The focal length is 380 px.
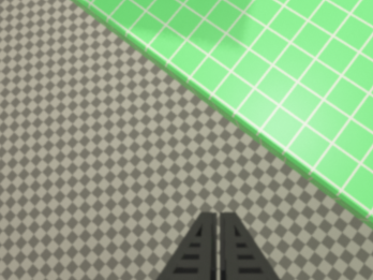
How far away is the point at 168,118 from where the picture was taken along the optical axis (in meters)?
0.995

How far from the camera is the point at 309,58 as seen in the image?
20.6 centimetres

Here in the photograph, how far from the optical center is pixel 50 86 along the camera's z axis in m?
1.083

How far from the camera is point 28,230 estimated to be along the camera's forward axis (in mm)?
1024

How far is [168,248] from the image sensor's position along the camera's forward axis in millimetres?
942

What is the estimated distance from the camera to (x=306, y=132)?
20.0 cm

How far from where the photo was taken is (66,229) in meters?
1.003

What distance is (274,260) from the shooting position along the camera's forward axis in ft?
2.911

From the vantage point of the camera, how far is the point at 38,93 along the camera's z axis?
1087mm
